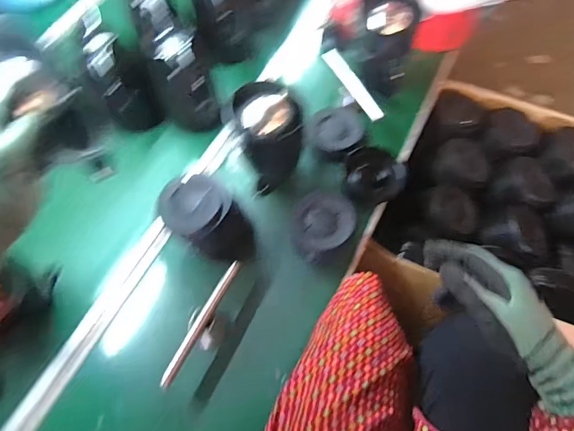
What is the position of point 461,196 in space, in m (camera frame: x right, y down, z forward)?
(0.364, -0.039, 0.801)

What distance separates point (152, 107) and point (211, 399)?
577 mm

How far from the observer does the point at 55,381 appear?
64.9 centimetres

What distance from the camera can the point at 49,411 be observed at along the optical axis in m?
0.629

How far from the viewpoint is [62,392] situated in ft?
2.104

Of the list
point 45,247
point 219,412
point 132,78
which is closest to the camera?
point 219,412

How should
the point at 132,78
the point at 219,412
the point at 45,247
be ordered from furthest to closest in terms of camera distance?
the point at 132,78
the point at 45,247
the point at 219,412

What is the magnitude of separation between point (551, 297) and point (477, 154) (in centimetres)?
33.2

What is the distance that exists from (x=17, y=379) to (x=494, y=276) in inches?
28.81

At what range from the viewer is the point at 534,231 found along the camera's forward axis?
79.6 centimetres

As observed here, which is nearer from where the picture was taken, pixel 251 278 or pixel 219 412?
pixel 219 412

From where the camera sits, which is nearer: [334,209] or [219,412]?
[219,412]

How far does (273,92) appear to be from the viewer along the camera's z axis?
662 millimetres

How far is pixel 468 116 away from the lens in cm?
89.6

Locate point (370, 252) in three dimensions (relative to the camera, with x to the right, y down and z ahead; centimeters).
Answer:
(16.7, 7.3, 77.2)

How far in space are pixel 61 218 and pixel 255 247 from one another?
34.0 cm

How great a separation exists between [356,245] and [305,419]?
31.1 cm

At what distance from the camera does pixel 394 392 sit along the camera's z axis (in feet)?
1.771

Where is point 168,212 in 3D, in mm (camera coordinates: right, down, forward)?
(-191, -5, 650)

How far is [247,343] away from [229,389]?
0.244 ft

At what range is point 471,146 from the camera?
0.863 meters

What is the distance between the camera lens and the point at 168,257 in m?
0.739

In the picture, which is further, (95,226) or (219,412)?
(95,226)
